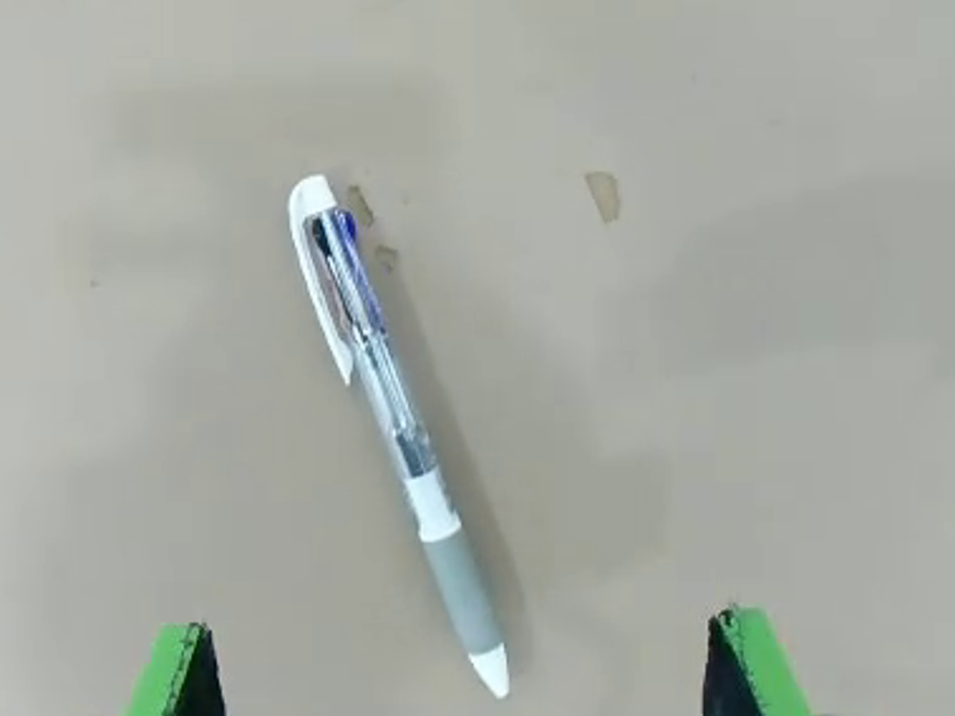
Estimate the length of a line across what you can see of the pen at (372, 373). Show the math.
Actual size ≈ 13.8 cm
Edge pixels: (302, 179), (486, 684)
Size in pixels = √((486 − 302)² + (684 − 179)²) = 537 px
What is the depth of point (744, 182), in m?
0.209
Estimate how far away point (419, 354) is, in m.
0.223
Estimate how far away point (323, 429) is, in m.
0.229
